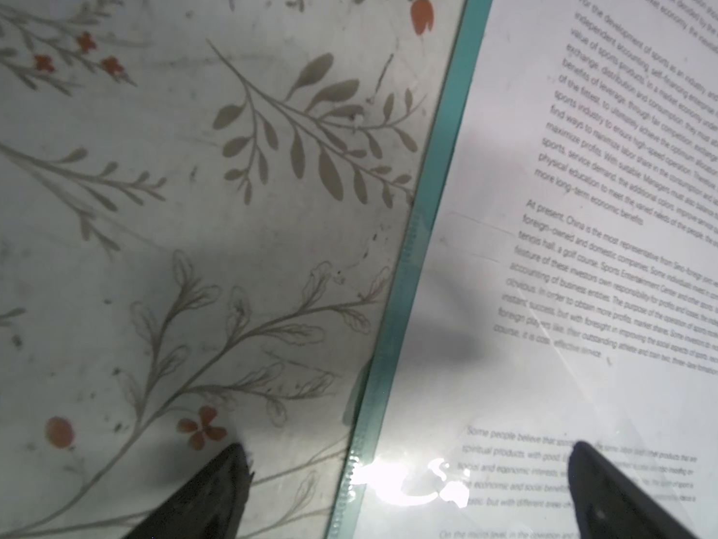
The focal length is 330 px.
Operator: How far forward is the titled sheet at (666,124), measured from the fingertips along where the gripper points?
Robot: The forward offset of the titled sheet at (666,124) from the gripper's fingertips along the tool axis is 0.086 m.
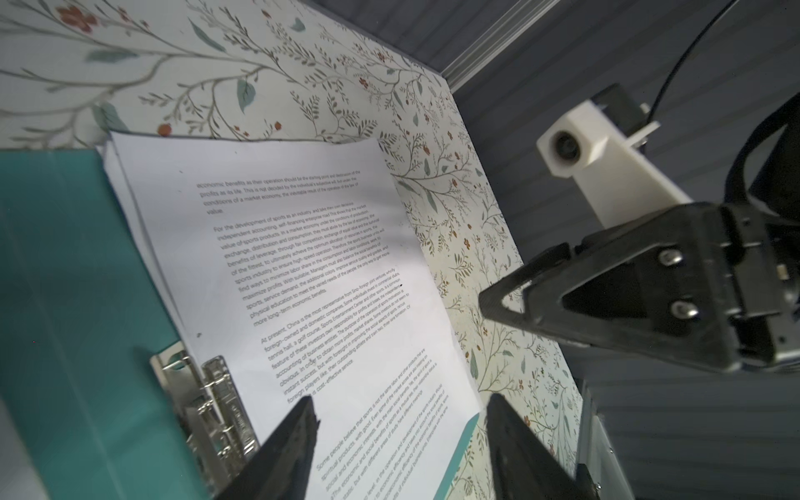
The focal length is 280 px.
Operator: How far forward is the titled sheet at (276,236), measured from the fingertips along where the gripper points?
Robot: The forward offset of the titled sheet at (276,236) from the gripper's fingertips along the tool axis is 0.128 m.
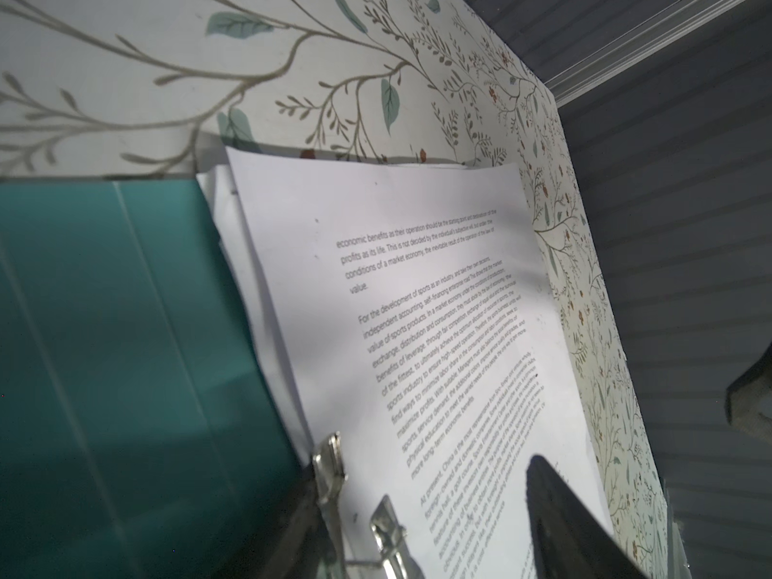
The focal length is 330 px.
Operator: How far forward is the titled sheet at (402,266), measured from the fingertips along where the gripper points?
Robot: The forward offset of the titled sheet at (402,266) from the gripper's fingertips along the tool axis is 0.079 m.
